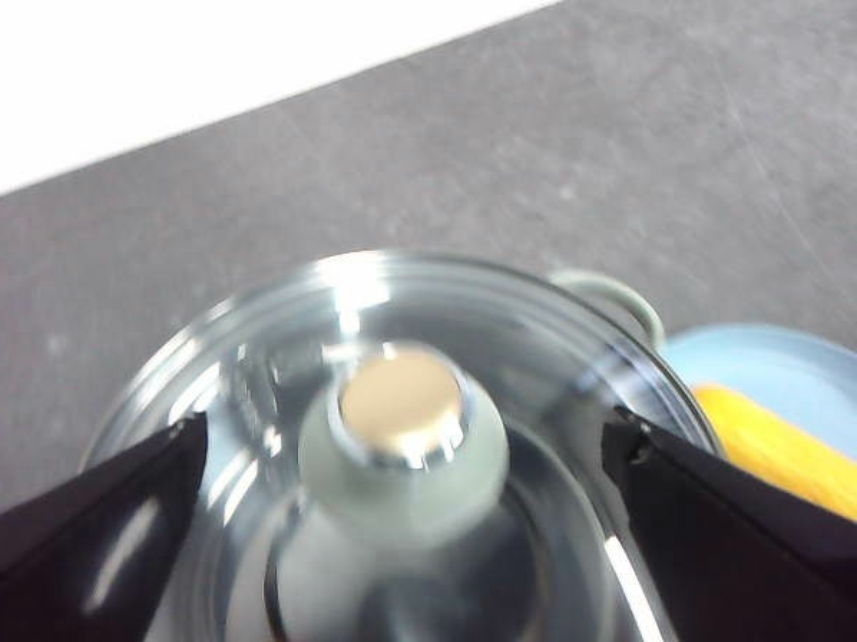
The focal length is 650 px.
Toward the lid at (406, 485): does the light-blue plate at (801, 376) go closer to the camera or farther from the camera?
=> closer
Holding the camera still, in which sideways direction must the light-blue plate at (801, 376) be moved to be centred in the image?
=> left
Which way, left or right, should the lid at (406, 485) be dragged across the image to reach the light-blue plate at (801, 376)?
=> right
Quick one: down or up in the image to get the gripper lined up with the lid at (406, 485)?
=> down
